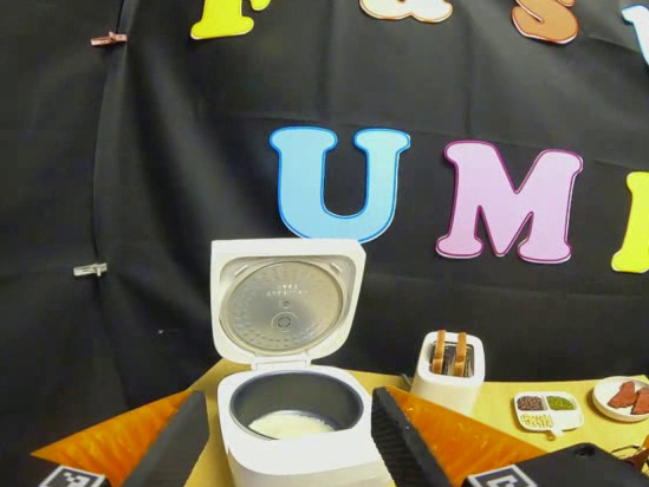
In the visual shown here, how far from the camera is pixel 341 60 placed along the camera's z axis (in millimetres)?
802

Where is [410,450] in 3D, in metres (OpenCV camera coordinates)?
(0.028, 0.073, 0.100)

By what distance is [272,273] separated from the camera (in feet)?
1.816

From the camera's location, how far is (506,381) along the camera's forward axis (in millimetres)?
898

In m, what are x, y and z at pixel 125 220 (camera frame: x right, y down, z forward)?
(-0.547, -0.067, 0.941)

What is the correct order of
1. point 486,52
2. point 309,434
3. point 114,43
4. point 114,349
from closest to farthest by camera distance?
1. point 309,434
2. point 486,52
3. point 114,43
4. point 114,349

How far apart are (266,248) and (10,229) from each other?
0.639 meters

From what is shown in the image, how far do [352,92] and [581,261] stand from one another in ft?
2.444

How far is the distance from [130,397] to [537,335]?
3.970 feet

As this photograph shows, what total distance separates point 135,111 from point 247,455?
38.12 inches

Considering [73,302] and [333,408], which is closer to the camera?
[333,408]

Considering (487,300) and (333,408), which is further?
(487,300)

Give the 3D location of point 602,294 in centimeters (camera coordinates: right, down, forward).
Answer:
(75.4, 16.8, 81.5)

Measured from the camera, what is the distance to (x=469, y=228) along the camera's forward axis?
0.840m

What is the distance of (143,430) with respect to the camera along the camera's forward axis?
0.103 meters

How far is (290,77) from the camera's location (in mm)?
826

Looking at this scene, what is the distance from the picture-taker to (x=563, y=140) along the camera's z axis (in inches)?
29.93

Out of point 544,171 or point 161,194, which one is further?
point 161,194

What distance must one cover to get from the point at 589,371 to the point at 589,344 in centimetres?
11.0

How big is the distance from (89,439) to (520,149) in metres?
0.935

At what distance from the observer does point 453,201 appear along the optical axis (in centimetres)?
83.5

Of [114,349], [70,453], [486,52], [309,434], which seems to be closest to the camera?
[70,453]

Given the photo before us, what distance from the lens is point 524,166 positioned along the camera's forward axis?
2.593 feet
